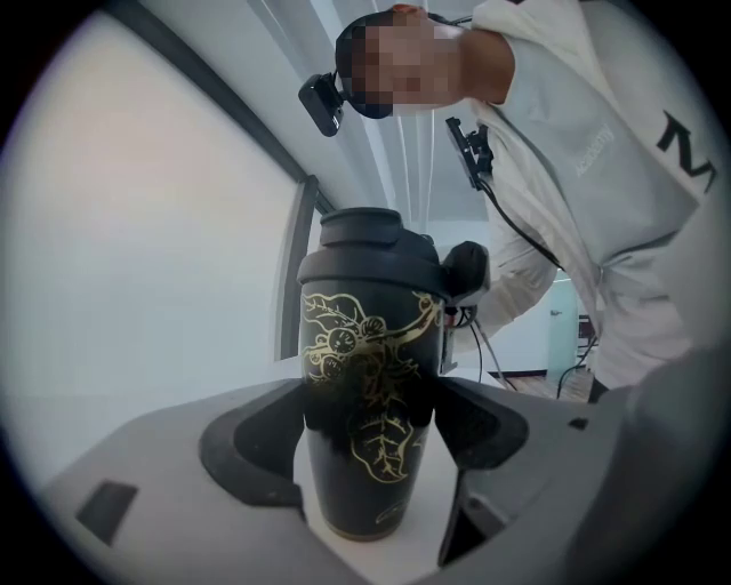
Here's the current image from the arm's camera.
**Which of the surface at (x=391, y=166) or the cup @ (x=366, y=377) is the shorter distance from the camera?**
cup @ (x=366, y=377)

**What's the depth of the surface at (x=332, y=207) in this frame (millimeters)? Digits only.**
1378

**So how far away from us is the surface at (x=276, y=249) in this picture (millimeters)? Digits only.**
887

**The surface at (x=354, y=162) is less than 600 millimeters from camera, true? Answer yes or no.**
no

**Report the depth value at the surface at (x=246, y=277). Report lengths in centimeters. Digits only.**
70.5

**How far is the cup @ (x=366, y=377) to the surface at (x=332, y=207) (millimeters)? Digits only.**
1547

